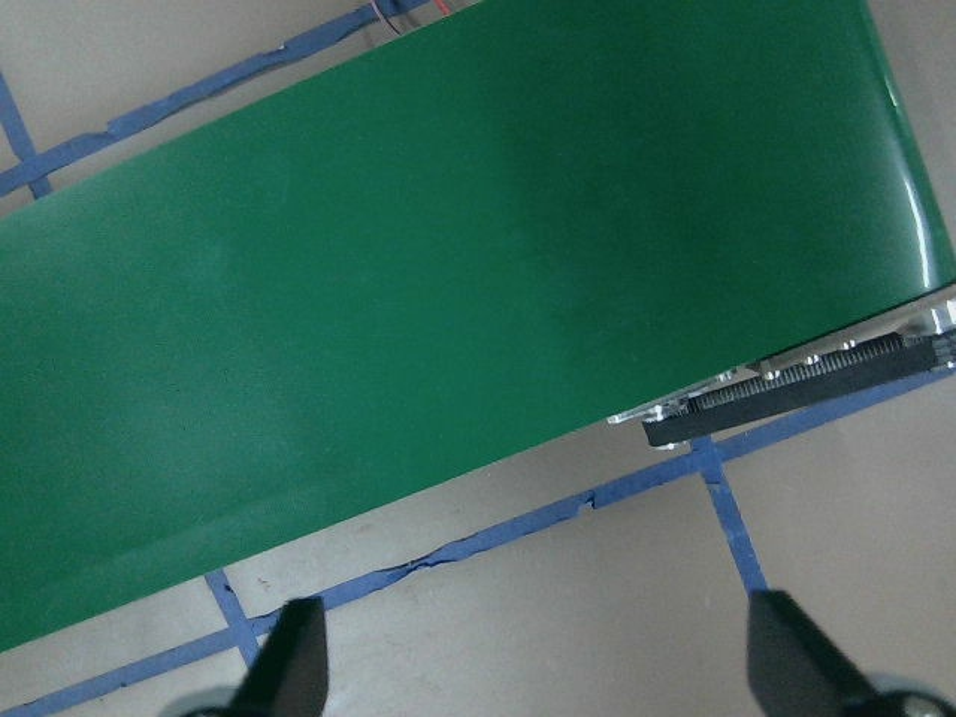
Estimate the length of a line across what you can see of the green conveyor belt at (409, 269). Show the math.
Physical span: about 14.7 cm
Opposite edges: (333, 70), (485, 463)
Span in the image = sqrt((485 - 333)^2 + (463 - 70)^2) = 421 px
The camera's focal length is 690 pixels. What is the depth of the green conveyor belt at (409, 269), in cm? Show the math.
Distance from the camera = focal length * physical span / span in the image = 690 * 14.7 / 421 = 24.1 cm
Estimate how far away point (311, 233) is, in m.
0.245
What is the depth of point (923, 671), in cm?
32.7
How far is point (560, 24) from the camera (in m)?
0.235
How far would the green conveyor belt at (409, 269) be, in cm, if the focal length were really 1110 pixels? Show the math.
Distance from the camera = focal length * physical span / span in the image = 1110 * 14.7 / 421 = 38.8 cm
